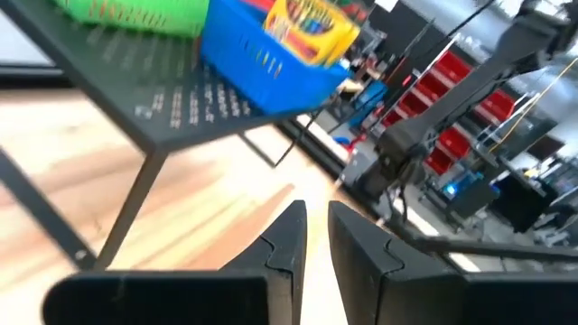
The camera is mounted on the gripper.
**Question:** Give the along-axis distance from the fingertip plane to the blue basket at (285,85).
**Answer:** Something like 146 millimeters.

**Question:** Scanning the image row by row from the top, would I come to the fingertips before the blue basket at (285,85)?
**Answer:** No.

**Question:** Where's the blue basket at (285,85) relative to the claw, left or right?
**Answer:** That's left.

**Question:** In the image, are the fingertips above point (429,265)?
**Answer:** Yes.

